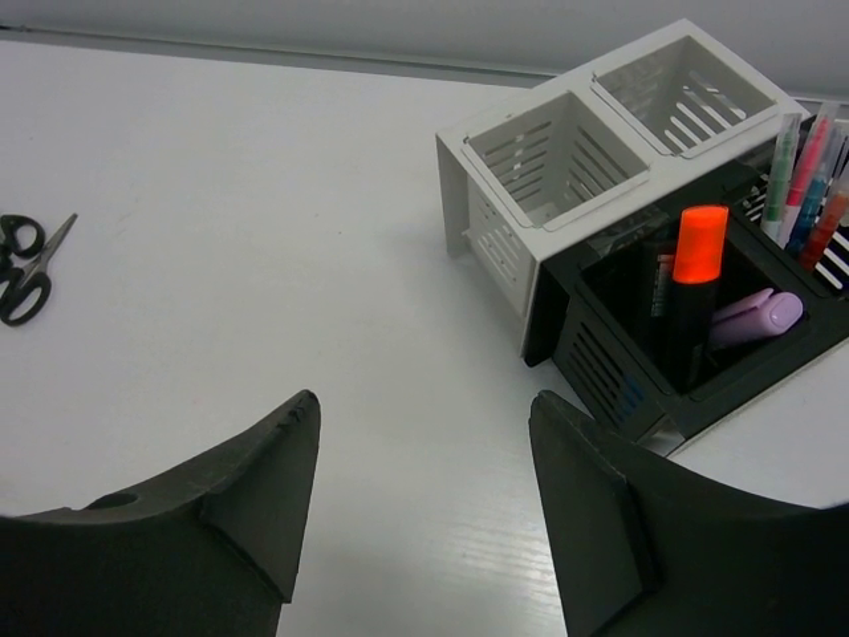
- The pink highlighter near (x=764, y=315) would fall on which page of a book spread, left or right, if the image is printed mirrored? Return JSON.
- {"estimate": "left"}
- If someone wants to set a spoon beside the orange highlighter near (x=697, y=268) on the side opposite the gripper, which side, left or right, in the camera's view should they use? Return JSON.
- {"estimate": "right"}
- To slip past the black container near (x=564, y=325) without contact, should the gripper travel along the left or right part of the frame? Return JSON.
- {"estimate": "left"}
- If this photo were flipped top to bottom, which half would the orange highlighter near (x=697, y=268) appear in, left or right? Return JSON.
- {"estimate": "right"}
